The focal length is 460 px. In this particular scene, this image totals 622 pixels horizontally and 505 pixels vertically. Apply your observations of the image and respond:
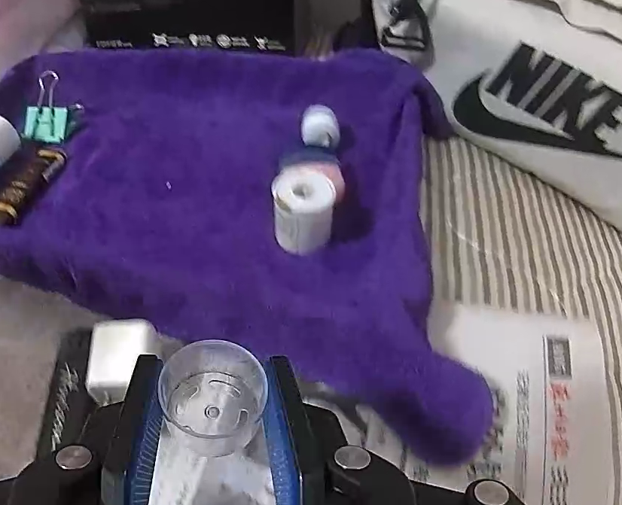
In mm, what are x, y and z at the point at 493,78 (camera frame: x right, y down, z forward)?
(119, -106, 261)

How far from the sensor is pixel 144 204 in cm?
25.5

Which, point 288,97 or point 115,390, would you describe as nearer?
point 115,390

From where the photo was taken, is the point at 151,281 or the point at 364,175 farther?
the point at 364,175

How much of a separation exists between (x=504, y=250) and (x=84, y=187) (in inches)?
10.11

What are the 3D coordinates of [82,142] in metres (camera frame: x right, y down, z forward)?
(-0.162, -0.081, 0.298)

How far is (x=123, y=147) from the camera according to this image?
0.960 ft

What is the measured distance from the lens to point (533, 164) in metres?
0.282

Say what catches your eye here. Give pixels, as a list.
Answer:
- small clear plastic cup [213,406]

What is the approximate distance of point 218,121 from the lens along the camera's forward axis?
12.33 inches

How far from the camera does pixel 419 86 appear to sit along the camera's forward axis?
11.20 inches

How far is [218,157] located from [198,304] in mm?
134

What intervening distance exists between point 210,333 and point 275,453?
4.13 inches

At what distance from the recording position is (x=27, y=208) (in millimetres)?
250

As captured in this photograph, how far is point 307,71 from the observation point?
1.033 ft

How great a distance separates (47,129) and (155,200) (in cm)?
12.6

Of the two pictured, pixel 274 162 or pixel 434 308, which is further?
pixel 274 162

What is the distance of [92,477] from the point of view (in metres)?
0.069
